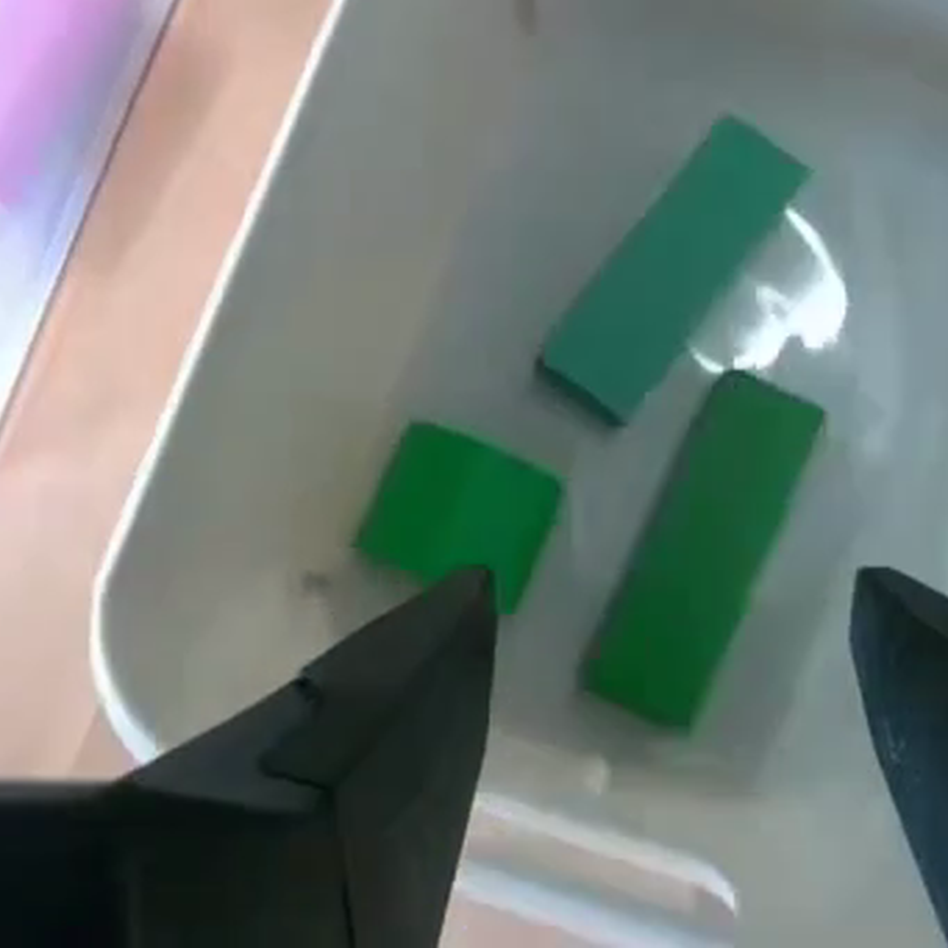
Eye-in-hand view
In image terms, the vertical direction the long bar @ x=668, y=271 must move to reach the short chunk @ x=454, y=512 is down.
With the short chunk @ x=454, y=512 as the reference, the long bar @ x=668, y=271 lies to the right in the picture.
